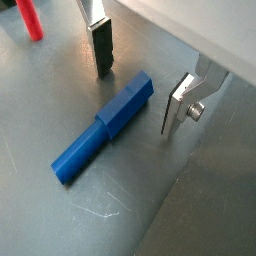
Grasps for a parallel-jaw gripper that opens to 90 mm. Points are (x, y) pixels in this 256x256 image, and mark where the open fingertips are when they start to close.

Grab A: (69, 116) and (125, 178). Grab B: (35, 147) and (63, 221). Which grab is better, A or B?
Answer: A

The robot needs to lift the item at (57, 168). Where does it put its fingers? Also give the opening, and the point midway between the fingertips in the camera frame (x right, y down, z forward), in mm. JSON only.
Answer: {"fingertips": [[94, 109], [125, 152]], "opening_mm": 43, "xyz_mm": [-14, 1, 138]}

